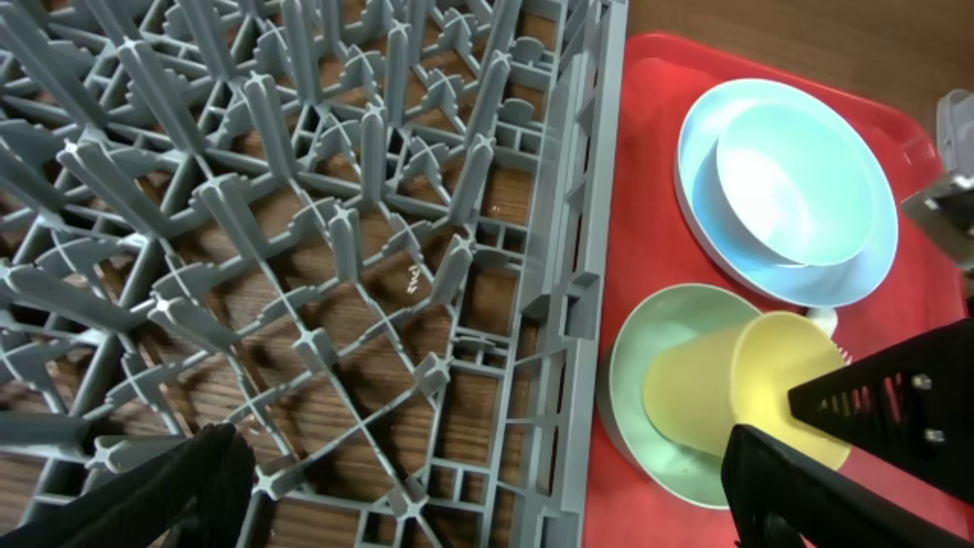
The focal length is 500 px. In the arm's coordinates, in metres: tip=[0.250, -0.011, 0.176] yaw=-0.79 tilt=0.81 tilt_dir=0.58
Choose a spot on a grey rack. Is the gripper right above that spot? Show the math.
Grey rack: at (154, 84)
Where the gripper would land: (414, 445)
Offset right in the picture ≈ -0.133 m
Offset up in the picture ≈ 0.157 m
Picture right, in the arm's axes = (cos(yaw), sin(yaw)) = (cos(-0.79), sin(-0.79)) = (0.704, -0.710)
Picture up, in the arm's axes = (-sin(yaw), cos(yaw)) = (0.710, 0.704)
Move = offset right × picture right + offset up × picture up = -0.133 × (0.704, -0.710) + 0.157 × (0.710, 0.704) = (0.018, 0.205) m
Goal = tip + move = (0.250, -0.011) + (0.018, 0.205) = (0.268, 0.194) m
Length of the move = √(0.018² + 0.205²) = 0.206 m
Lined up (within 0.02 m)? 0.206 ≥ 0.02, so no
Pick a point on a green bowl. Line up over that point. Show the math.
Green bowl: at (691, 309)
Where the gripper would land: (414, 445)
Offset right in the picture ≈ 0.162 m
Offset up in the picture ≈ 0.080 m
Picture right, in the arm's axes = (cos(yaw), sin(yaw)) = (cos(-0.79), sin(-0.79)) = (0.704, -0.710)
Picture up, in the arm's axes = (-sin(yaw), cos(yaw)) = (0.710, 0.704)
Move = offset right × picture right + offset up × picture up = 0.162 × (0.704, -0.710) + 0.080 × (0.710, 0.704) = (0.171, -0.059) m
Goal = tip + move = (0.250, -0.011) + (0.171, -0.059) = (0.421, -0.070) m
Length of the move = √(0.171² + (-0.059)²) = 0.181 m
Lined up before the move (within 0.02 m)? 0.181 ≥ 0.02, so no
